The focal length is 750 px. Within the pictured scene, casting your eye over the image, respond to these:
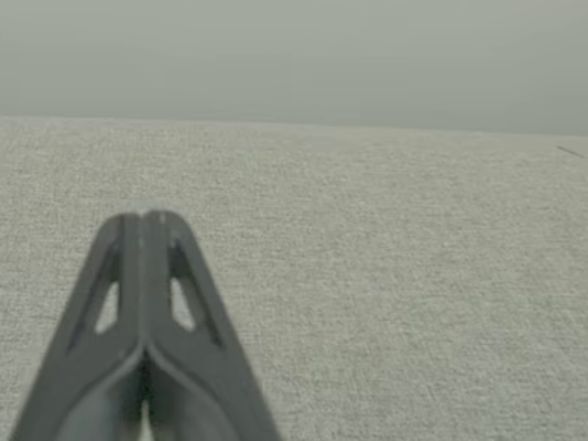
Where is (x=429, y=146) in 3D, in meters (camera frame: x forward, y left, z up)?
(0.484, -0.080, 0.047)

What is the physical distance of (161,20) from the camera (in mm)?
660

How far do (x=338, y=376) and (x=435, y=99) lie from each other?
485 millimetres

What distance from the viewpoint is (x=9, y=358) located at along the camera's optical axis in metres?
0.27

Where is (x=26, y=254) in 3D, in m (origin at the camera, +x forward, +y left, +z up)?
(0.324, 0.121, -0.016)

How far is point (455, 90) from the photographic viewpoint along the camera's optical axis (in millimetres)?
731

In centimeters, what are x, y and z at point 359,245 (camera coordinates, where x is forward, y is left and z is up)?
(36.8, -2.9, -1.1)

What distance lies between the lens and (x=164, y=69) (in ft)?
2.26

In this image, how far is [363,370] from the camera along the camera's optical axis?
30.1cm

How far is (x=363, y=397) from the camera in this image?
0.950 ft

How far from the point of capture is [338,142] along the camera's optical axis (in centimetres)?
47.6

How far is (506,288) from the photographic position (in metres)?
0.36

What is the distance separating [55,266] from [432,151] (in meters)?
0.25

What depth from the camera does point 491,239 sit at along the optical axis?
0.39 meters
